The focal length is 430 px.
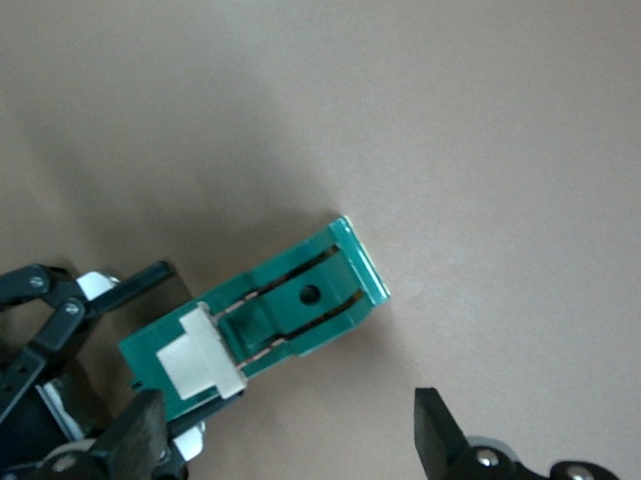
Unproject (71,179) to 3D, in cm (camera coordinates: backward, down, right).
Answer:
(-21.9, -3.1, -12.9)

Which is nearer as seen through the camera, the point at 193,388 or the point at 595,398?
the point at 193,388

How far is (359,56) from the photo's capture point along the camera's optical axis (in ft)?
0.71

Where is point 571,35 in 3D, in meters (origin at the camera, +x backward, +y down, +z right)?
(-0.215, -0.102, 0.125)

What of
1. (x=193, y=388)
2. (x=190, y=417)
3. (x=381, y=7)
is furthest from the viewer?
(x=381, y=7)

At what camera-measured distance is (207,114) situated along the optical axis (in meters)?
0.22

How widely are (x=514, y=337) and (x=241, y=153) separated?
16.8 centimetres

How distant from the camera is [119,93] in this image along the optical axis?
0.22 m

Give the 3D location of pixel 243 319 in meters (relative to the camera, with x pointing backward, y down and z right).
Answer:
(-0.187, 0.035, -0.034)

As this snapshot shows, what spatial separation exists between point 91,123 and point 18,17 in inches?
2.57

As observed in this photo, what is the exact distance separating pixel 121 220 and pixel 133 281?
0.04 meters

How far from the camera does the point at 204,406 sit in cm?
19.3

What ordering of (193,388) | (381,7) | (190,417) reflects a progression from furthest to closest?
1. (381,7)
2. (190,417)
3. (193,388)

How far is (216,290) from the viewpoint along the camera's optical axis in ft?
0.62

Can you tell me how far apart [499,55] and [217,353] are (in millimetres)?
196

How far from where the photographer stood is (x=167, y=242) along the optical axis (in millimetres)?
219

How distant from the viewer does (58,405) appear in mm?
188

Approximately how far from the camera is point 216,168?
0.22m

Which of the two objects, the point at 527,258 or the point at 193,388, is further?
the point at 527,258

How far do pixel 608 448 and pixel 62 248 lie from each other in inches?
11.87

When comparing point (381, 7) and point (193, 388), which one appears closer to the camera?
point (193, 388)

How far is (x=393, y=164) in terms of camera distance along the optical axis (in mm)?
217

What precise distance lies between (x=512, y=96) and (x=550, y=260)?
85 mm
